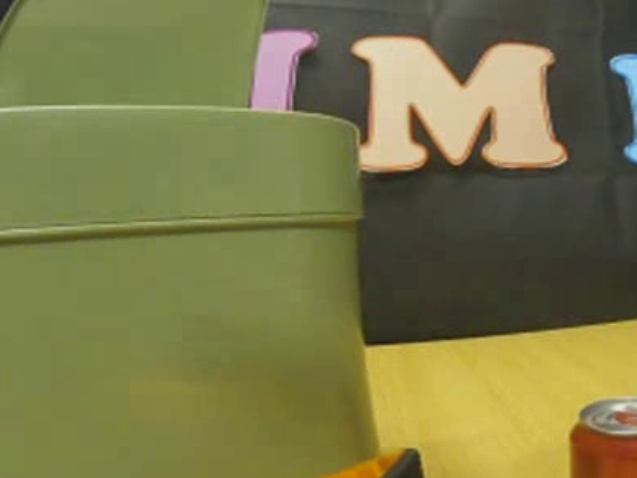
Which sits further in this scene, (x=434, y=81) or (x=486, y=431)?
(x=434, y=81)

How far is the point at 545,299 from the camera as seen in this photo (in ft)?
2.682

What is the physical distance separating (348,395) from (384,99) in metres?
0.733

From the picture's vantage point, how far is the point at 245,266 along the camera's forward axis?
17.3 centimetres

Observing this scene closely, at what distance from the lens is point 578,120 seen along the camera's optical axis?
2.655 feet

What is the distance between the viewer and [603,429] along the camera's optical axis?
0.666ft

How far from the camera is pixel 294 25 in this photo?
0.872 metres

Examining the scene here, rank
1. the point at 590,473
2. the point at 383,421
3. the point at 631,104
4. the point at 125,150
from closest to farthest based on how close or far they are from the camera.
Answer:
the point at 125,150 < the point at 590,473 < the point at 383,421 < the point at 631,104

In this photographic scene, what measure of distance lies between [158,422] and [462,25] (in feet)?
2.957

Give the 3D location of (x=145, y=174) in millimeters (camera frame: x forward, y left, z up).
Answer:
(164, 60, 23)

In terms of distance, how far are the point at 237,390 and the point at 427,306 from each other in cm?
69.3

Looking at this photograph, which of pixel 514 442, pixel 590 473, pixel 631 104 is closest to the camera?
pixel 590 473

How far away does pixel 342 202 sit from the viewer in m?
0.184

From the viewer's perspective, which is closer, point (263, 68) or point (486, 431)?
point (486, 431)

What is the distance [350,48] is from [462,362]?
2.023 feet

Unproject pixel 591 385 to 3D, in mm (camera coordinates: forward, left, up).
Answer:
(494, -293, -190)

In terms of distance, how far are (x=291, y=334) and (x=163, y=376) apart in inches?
2.03

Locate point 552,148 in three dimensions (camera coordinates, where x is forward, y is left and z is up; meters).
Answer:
(0.812, -0.394, 0.183)

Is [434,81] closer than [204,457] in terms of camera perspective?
No

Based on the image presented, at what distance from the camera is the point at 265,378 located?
179mm

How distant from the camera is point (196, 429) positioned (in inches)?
7.04

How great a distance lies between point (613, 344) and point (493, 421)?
1.137 feet

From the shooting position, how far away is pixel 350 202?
18.8 cm
